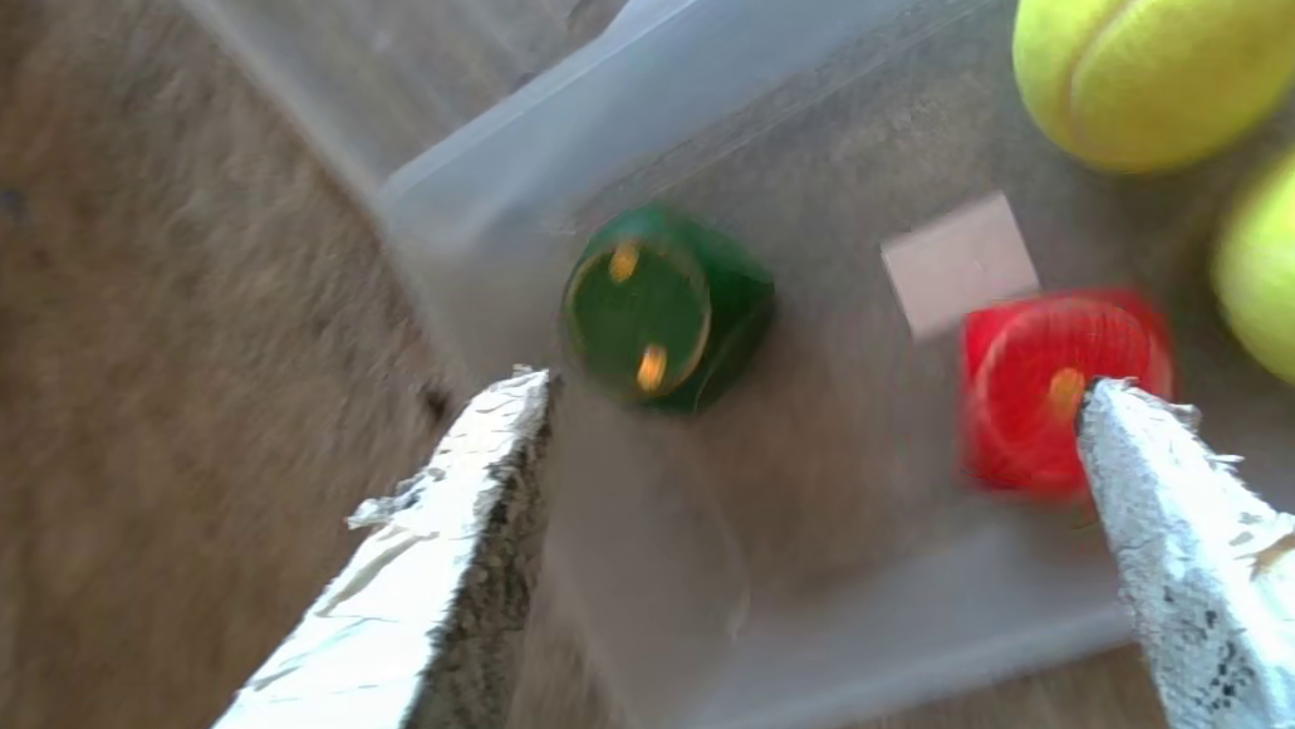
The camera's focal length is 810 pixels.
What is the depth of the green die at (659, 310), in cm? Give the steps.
True span ≈ 6.4 cm
Edges: (575, 266), (750, 359)
Apparent span = sqrt((750 - 575)^2 + (359 - 266)^2) = 198 px
Distance from the camera = focal length * true span / apparent span = 810 * 6.4 / 198 = 26.2 cm
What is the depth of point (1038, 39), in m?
0.21
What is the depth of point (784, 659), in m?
0.29
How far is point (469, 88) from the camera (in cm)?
30.7
